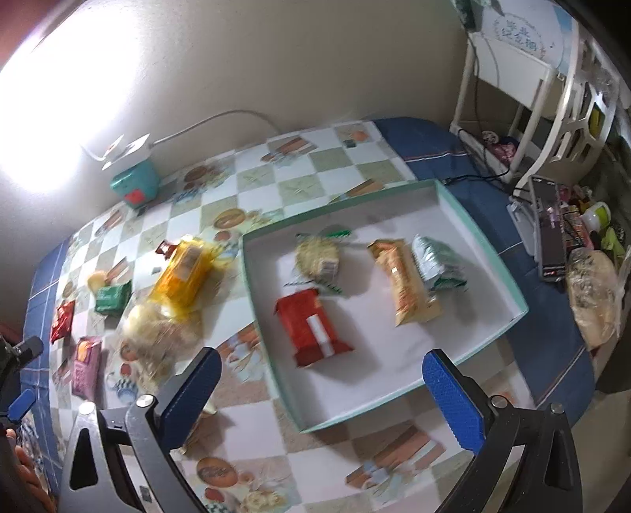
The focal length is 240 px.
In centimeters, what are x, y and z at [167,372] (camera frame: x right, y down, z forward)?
(-18.7, 11.6, 23.9)

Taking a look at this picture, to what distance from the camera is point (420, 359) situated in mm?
230

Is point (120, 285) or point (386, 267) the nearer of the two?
point (386, 267)

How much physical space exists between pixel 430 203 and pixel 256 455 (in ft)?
1.303

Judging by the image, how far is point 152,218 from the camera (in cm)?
36.4

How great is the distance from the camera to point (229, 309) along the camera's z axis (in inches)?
10.74

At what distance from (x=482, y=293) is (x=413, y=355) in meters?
0.126

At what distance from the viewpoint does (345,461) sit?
0.616 feet

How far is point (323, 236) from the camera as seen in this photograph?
0.309m

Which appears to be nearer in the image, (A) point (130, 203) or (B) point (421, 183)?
(B) point (421, 183)

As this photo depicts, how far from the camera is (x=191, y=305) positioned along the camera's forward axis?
0.274 meters

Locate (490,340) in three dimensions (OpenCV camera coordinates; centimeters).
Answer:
(18.4, 6.7, 20.9)

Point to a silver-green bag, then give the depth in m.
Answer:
(438, 260), 0.224 m

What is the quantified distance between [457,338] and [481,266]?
111 millimetres

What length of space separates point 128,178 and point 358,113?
0.487m

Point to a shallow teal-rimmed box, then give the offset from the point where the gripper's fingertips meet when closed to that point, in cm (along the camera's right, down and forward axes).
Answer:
(485, 245), offset (21.6, -7.9, 13.3)

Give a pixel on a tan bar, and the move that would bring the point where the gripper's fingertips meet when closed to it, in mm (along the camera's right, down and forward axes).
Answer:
[402, 284], offset (79, -30, 96)

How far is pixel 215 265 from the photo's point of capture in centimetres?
30.2

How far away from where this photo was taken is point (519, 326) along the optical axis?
232 mm

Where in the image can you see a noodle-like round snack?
(315, 257)

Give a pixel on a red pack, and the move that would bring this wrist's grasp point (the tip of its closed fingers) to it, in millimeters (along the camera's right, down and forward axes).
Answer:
(311, 327), offset (-9, 11, 98)
